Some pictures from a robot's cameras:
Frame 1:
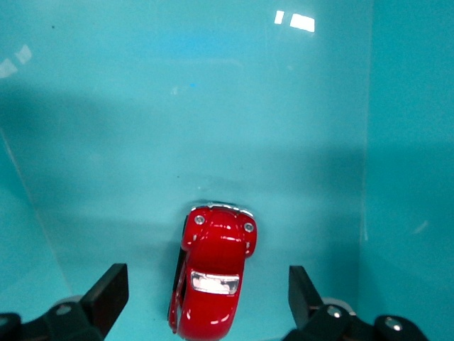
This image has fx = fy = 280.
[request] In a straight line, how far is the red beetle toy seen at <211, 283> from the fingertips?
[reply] 0.3 inches
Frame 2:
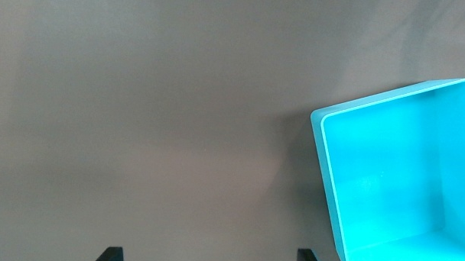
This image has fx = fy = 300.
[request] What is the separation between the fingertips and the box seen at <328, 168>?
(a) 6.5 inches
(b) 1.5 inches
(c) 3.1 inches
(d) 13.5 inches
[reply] (d)
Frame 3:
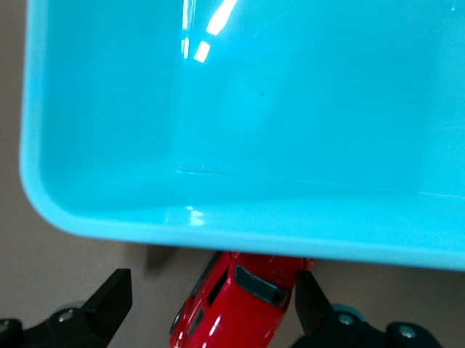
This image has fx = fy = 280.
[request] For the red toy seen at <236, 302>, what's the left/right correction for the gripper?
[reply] Right by 0.5 inches
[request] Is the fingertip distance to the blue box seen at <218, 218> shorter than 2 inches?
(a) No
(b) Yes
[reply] (a)
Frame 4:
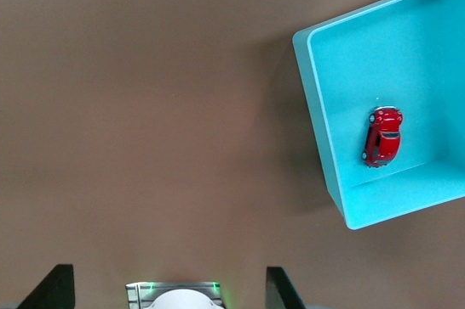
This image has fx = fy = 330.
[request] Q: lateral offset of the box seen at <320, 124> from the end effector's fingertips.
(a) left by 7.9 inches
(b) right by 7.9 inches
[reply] (b)
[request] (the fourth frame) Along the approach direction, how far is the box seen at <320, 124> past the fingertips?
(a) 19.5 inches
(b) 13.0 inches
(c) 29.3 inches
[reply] (b)
